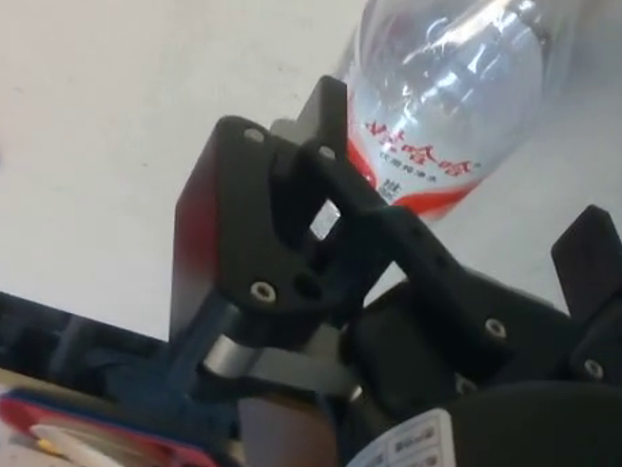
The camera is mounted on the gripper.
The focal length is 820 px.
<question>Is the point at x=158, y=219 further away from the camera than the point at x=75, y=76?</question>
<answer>Yes.</answer>
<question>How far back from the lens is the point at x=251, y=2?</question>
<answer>Roughly 31.9cm.</answer>
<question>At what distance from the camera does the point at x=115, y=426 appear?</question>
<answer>Roughly 122.2cm.</answer>
